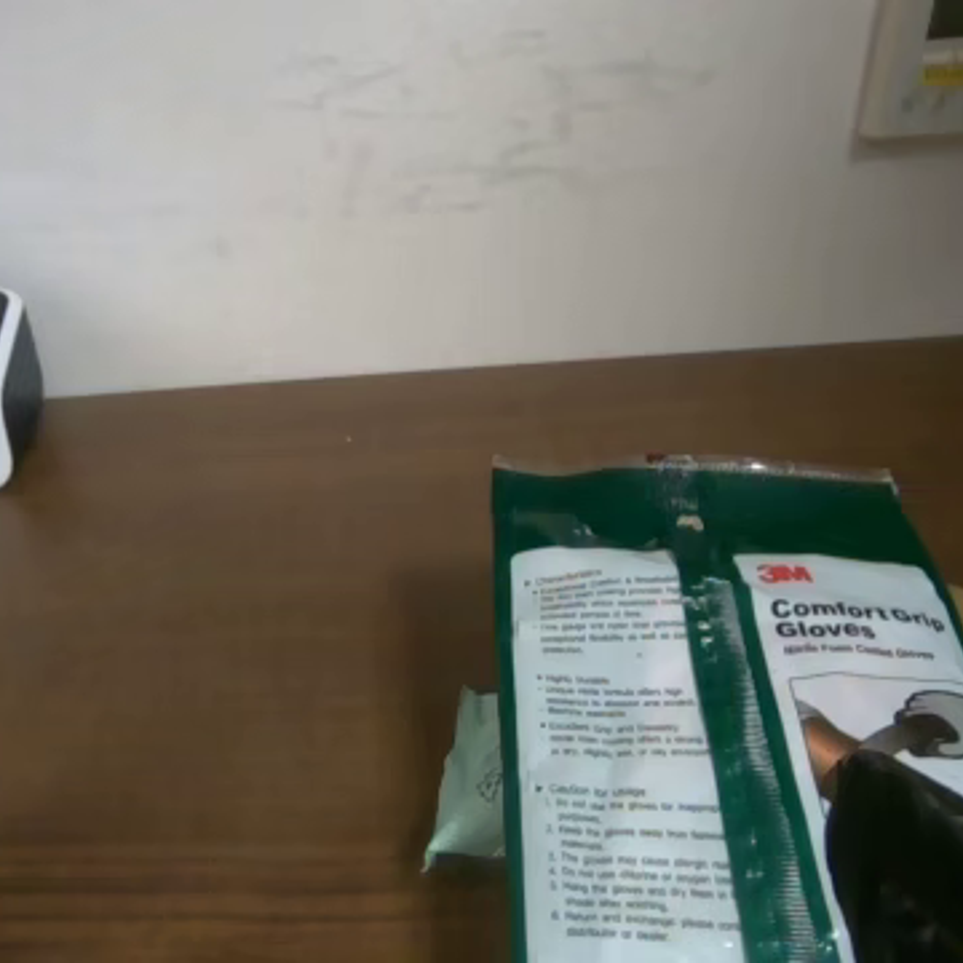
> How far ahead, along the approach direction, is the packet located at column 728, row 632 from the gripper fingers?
14.3 centimeters forward.
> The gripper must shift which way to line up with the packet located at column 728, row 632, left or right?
Pretty sure it's right.
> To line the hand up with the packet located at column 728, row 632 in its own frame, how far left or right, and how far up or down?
The gripper should go 10.2 centimeters right and 7.7 centimeters down.
